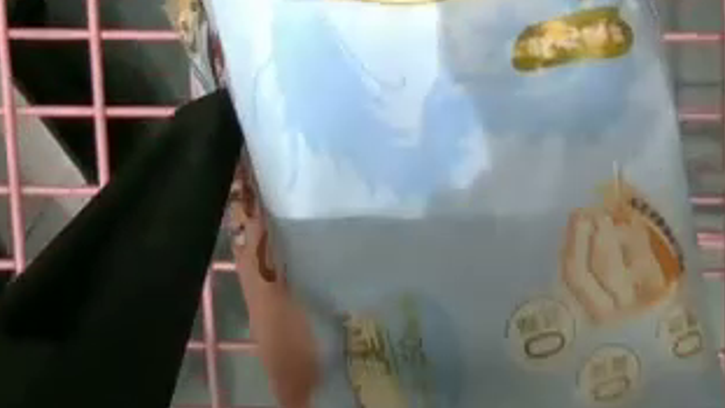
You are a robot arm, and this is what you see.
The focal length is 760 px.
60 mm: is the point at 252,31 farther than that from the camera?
yep

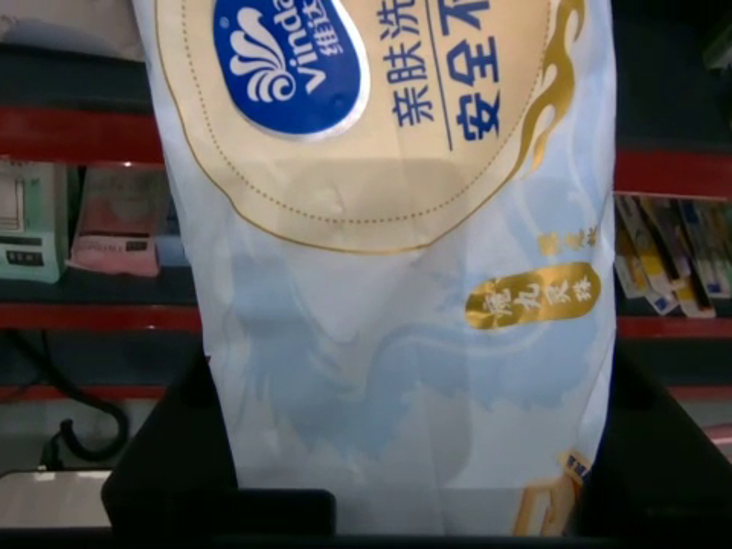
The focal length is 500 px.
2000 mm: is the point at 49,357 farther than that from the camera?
nope

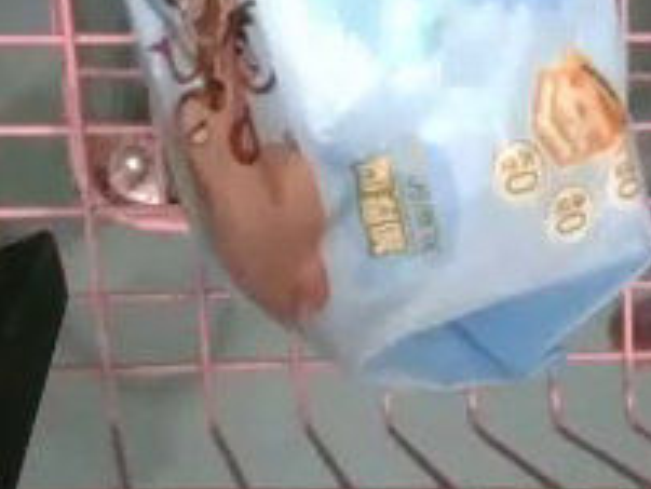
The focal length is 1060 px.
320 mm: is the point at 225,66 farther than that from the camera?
nope

